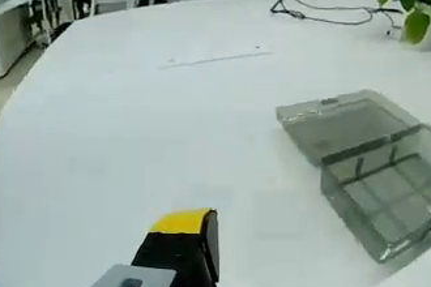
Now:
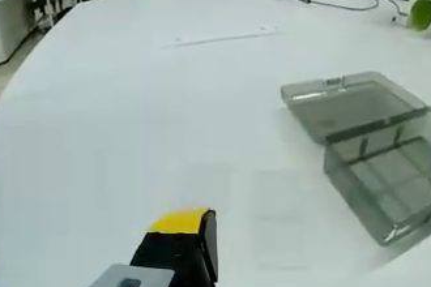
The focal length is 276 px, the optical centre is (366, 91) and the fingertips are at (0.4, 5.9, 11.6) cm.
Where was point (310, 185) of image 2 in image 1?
[307, 206]
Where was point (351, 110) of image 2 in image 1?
[347, 130]
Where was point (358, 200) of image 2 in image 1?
[354, 220]
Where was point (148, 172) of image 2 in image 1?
[146, 192]
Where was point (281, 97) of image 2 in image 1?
[277, 118]
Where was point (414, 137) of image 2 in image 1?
[409, 154]
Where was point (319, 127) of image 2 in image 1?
[314, 149]
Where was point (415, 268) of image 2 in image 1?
[412, 283]
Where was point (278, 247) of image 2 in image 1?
[277, 266]
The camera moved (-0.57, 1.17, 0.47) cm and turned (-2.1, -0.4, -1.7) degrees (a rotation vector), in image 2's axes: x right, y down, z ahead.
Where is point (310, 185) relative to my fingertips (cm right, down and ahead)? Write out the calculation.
Match in image 1: (307, 206)
Lens distortion: too large to triangulate
Depth ~ 26.1 cm
Right of the camera ~ -5.6 cm
Down from the camera ~ 9.5 cm
Offset = (right, down, depth) - fingertips = (-5.6, 9.5, 26.1) - (0.4, 5.9, 11.6) = (-6.0, 3.6, 14.5) cm
Between the fingers? no
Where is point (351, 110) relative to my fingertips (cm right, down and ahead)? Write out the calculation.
Match in image 1: (347, 130)
Lens distortion: small
With the camera's turn undone = (347, 130) rotated by (2.1, 0.4, 1.7) degrees = (348, 119)
Disparity in y = 119 - 110 = 9 px, too small to triangulate
Depth ~ 34.2 cm
Right of the camera = (x - centre x) * depth / focal length = (351 - 366) * 34.2 / 276 = -1.9 cm
Down from the camera = (y - centre y) * depth / focal length = (110 - 91) * 34.2 / 276 = 2.4 cm
Offset = (right, down, depth) - fingertips = (-1.9, 2.4, 34.2) - (0.4, 5.9, 11.6) = (-2.3, -3.5, 22.6) cm
Between the fingers? no
